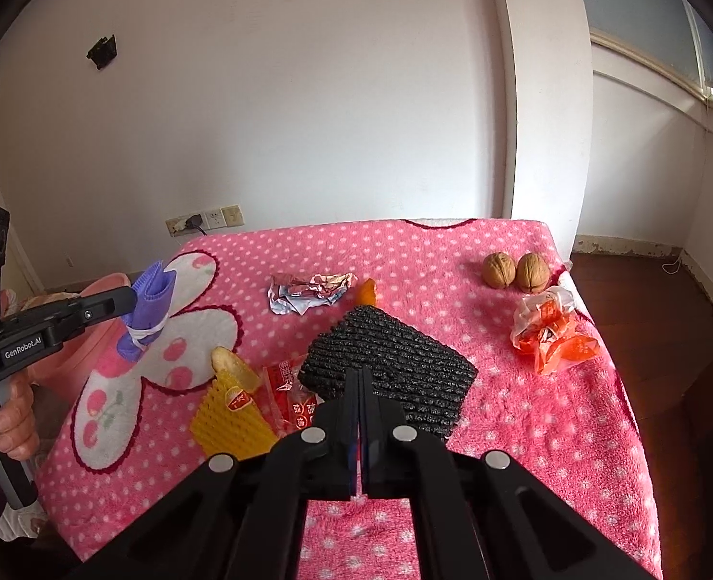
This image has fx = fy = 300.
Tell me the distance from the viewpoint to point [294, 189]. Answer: 39.6 inches
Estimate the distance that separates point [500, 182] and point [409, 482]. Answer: 40.8 inches
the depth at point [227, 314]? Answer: 11.2 inches
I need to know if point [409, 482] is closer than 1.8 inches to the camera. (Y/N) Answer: N
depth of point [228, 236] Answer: 15.8 inches
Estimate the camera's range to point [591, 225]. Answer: 38.4 inches
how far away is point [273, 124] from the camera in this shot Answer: 33.7 inches
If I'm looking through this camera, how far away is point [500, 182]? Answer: 34.7 inches
